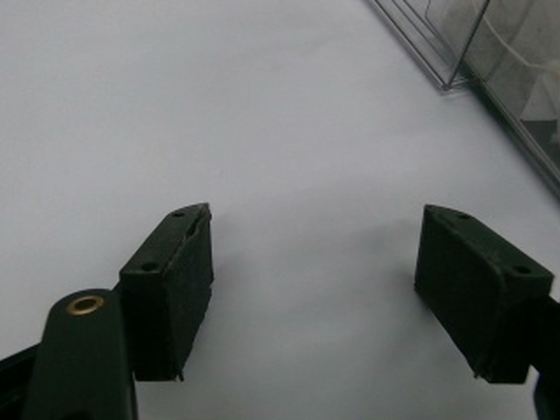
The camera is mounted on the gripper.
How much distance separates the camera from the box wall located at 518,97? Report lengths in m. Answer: 0.126 meters from the camera.
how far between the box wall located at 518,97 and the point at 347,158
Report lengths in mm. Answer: Somewhere around 60 millimeters.
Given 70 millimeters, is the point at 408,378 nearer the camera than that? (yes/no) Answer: no
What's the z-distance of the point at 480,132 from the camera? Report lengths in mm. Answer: Looks like 137 millimeters.
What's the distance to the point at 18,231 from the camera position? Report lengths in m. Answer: The camera is 0.120 meters from the point at 18,231.
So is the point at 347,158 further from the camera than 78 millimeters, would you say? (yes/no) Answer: yes
